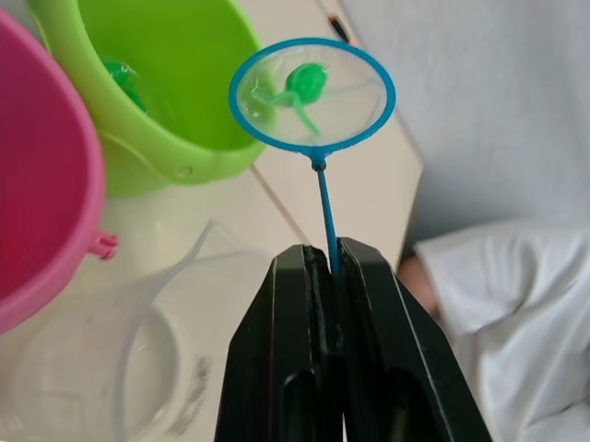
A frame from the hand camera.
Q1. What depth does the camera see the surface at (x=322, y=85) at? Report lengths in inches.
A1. 6.8

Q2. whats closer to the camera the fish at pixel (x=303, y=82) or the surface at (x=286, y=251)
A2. surface at (x=286, y=251)

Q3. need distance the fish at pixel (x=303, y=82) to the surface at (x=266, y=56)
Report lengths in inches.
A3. 0.9

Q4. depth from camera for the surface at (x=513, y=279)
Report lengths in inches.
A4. 23.1

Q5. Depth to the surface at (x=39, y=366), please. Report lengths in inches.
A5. 6.6

